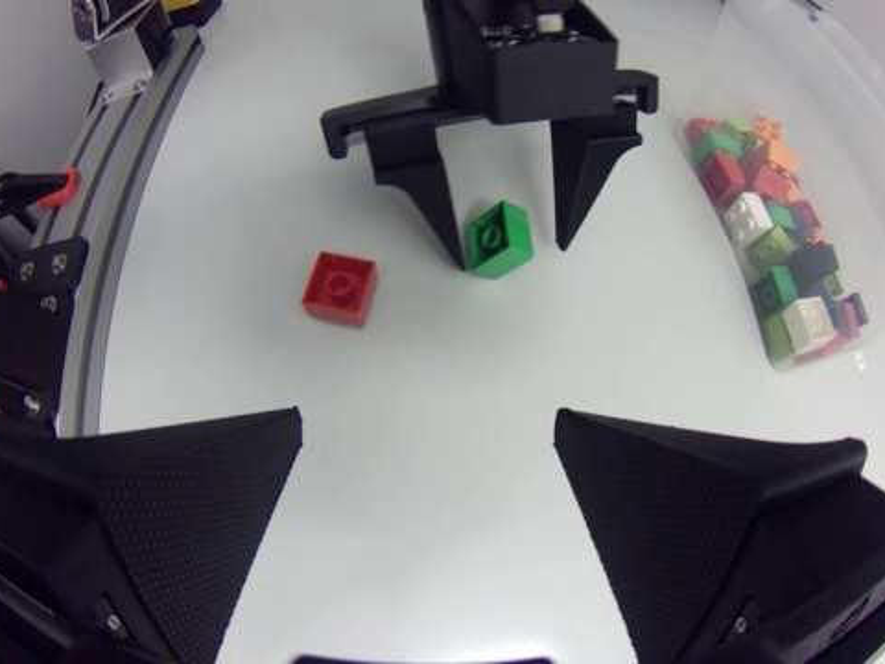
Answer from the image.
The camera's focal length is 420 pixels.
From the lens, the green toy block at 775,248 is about 0.215m away.
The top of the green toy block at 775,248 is 0.055m above the table.
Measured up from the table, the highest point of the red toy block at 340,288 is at 0.023m.
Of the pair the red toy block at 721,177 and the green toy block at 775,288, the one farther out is the red toy block.
